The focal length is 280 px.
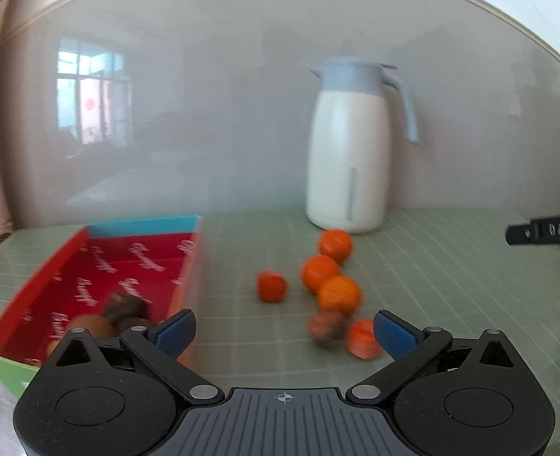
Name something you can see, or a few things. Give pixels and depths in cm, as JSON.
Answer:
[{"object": "brown fruit", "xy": [327, 328], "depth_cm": 19.8}]

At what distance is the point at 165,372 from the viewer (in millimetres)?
65

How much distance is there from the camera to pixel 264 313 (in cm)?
24.9

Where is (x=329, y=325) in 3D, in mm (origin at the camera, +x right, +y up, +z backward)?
(38, -74, -199)

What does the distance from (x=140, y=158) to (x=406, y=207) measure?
544mm

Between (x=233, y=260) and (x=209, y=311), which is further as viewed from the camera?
(x=233, y=260)

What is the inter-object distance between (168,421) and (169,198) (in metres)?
0.504

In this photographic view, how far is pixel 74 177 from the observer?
0.466 meters

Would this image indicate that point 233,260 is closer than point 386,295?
No

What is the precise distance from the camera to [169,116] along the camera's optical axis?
1.464ft

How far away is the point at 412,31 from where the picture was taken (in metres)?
0.398

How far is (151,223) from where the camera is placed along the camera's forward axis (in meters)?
0.315

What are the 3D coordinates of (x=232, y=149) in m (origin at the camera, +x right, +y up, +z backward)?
(-0.085, 0.141, -0.479)

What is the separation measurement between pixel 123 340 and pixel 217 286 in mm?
212

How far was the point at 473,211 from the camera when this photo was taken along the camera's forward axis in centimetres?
52.5

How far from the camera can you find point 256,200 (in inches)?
20.31

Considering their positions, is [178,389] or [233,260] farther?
[233,260]

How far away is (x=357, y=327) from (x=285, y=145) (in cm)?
36.5
